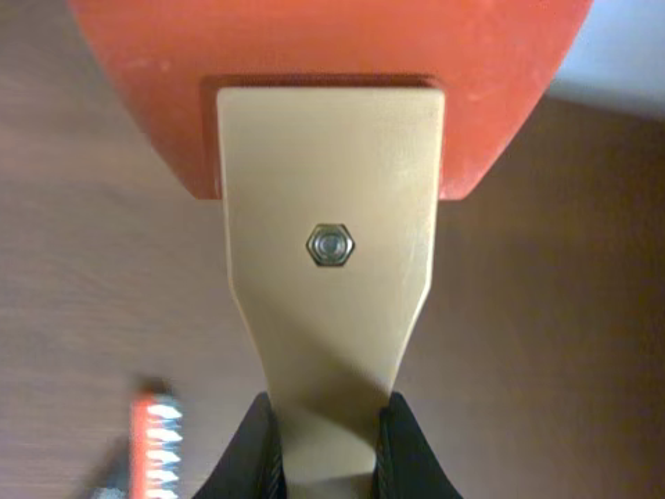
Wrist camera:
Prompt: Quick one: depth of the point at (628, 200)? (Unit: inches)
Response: 16.5 inches.

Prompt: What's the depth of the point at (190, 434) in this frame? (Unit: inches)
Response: 12.1 inches.

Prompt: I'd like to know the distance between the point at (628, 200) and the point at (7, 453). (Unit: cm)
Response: 53.0 centimeters.

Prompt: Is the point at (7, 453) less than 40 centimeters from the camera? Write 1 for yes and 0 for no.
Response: 1

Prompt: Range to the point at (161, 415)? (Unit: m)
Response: 0.301 meters.

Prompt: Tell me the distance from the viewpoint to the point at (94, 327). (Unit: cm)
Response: 29.7 centimeters.

